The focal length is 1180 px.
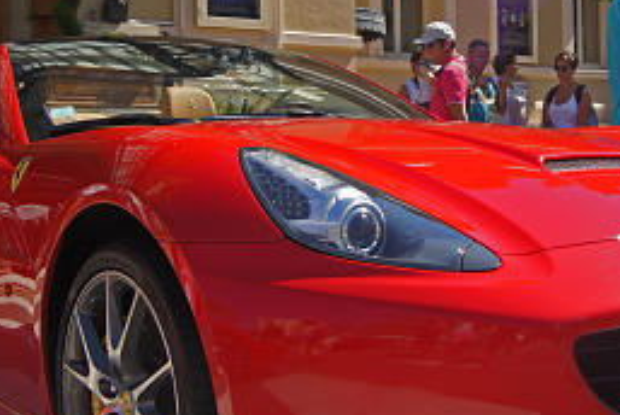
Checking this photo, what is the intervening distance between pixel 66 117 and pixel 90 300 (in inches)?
29.3

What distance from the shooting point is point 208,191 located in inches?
98.9

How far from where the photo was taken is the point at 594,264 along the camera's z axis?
2297 mm

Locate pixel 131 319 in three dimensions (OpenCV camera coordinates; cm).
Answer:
(-40, 25, 270)

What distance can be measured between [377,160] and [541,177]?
38cm

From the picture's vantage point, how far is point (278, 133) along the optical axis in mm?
2867

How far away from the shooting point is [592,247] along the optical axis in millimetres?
2357

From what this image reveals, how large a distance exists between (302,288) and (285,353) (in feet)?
0.42

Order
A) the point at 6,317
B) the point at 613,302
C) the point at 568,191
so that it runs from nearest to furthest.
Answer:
the point at 613,302 < the point at 568,191 < the point at 6,317

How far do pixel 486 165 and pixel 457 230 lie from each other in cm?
43

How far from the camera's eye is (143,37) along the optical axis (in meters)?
4.00

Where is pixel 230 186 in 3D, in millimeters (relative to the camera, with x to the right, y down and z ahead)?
(-165, -44, 2494)

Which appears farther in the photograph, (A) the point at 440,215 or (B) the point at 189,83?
(B) the point at 189,83

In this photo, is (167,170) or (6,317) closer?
(167,170)

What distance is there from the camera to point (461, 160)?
2.75 m

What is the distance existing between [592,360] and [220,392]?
0.73 m

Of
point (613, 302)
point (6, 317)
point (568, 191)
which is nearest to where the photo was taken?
point (613, 302)

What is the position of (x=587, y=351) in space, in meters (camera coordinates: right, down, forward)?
(0.52, 0.27, 2.17)

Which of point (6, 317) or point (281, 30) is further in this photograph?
point (281, 30)

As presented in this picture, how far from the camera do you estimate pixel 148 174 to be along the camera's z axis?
2.67 m

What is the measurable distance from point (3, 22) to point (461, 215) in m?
11.4

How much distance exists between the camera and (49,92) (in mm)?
3512

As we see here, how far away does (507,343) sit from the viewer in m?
2.14
